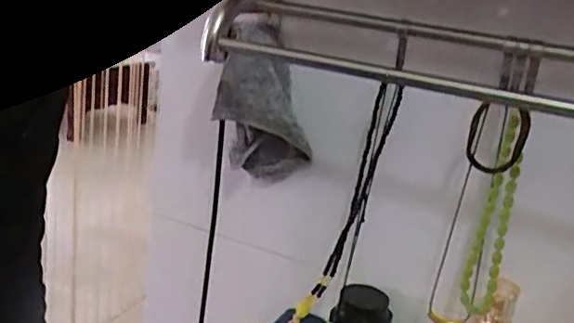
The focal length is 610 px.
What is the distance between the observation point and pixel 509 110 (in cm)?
59.4

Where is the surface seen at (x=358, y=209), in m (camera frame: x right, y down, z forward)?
(0.078, 0.052, 0.664)

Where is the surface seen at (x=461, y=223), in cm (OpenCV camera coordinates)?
(18.7, 6.6, 65.6)

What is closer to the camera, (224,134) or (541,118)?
(541,118)

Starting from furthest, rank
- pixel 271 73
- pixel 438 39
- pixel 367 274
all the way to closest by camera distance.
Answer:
pixel 367 274 > pixel 271 73 > pixel 438 39

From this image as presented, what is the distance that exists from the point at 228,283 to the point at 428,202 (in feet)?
1.060

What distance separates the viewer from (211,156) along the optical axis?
0.762 metres

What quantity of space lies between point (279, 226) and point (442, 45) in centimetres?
33.3

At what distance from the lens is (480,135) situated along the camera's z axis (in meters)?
0.617

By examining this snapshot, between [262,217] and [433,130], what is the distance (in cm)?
28.5

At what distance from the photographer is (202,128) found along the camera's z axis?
770 mm

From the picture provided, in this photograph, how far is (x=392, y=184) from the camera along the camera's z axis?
757 millimetres

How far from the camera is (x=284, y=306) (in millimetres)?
811

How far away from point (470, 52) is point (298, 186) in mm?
300

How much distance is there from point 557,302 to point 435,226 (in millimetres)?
166

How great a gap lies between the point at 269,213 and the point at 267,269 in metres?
0.077

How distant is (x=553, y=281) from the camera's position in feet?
2.337

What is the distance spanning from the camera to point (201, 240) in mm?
797

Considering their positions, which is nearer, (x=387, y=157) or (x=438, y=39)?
(x=438, y=39)

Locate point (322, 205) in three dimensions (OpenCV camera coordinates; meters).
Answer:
(0.045, 0.056, 0.774)

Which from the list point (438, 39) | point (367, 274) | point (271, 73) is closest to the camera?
point (438, 39)

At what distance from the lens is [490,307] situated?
638 mm
